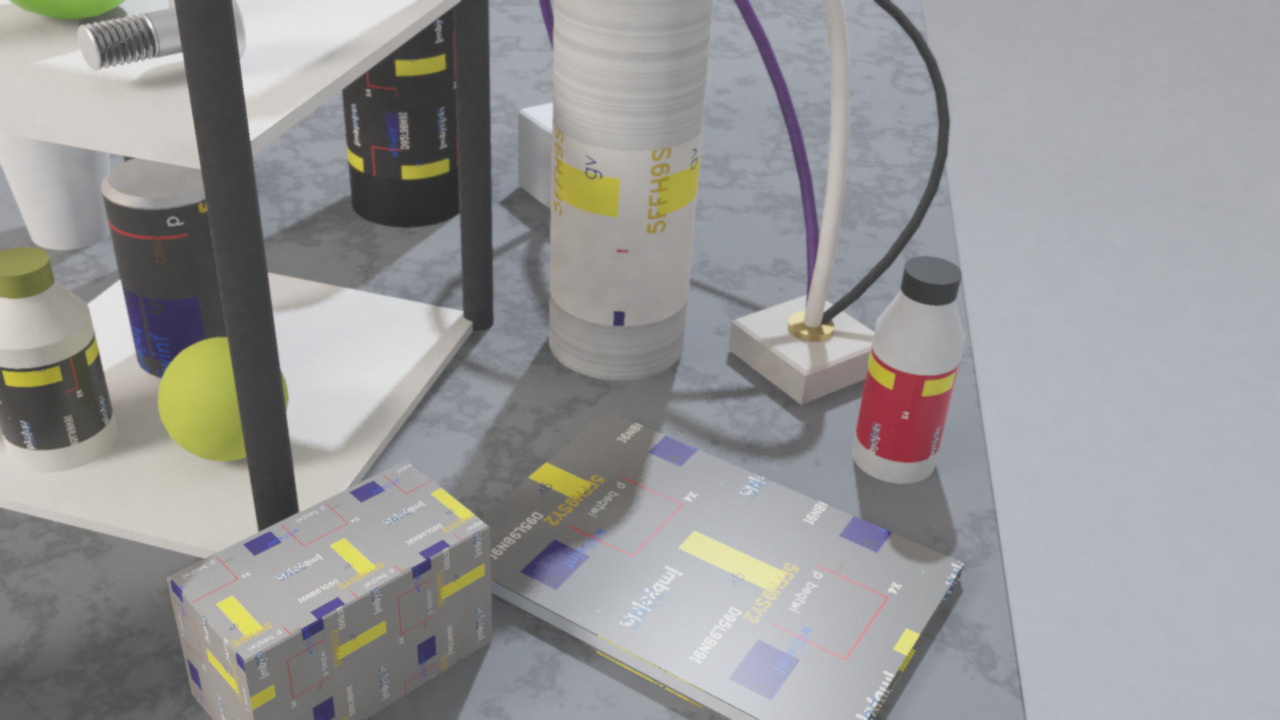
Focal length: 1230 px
Operator: Is the bottle located at <911, 374> less than 100 cm away from where the picture was taken?
Robot: Yes
Operator: 200 cm — is point <1125, 195> closer than that to the camera?
Robot: No
Operator: Please tell me the depth of the can located at <163, 259> as seen from the camera.
Robot: Somewhere near 67.9 cm.
